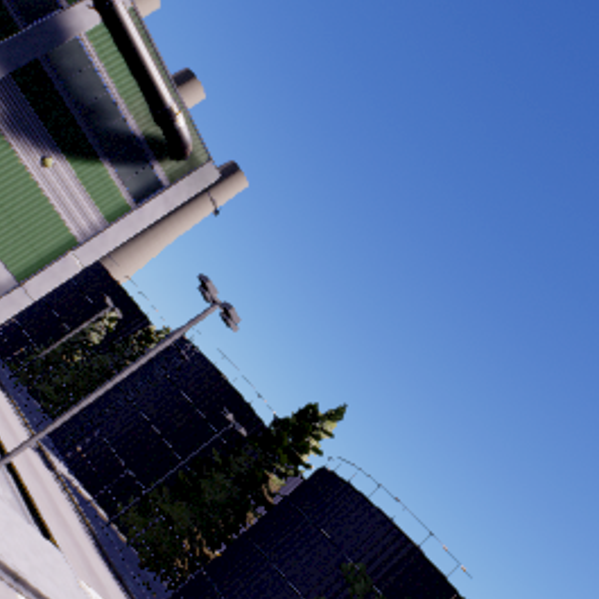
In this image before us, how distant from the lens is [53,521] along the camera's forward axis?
32.3 meters

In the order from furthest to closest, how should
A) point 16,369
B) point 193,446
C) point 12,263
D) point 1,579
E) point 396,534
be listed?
point 16,369 > point 193,446 > point 396,534 > point 12,263 > point 1,579

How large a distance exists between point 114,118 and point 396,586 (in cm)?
2602

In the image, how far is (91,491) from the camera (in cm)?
5039

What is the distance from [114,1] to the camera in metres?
28.3

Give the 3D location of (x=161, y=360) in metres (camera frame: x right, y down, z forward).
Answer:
(-10.25, 4.98, 56.69)

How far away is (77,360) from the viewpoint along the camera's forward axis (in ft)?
216

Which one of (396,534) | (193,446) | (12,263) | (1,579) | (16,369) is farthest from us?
(16,369)

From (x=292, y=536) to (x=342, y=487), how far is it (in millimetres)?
3991

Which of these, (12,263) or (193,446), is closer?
(12,263)

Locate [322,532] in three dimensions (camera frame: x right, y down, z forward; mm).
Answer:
(1412, 12964, 38981)

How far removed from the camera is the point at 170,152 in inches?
1285

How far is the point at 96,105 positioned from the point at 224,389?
26783mm

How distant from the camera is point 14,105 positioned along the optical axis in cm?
2947

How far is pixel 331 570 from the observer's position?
37.1 m

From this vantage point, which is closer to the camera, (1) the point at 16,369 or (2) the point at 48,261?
(2) the point at 48,261

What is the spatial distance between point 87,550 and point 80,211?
1562cm

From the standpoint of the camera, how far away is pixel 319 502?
40996mm

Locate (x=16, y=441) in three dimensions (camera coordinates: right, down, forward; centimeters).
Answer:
(-1496, 789, 4016)

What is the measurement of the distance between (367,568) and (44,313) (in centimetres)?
4424

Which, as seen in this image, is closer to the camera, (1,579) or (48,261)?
(1,579)

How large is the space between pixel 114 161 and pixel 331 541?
22053 millimetres

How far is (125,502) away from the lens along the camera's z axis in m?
50.2
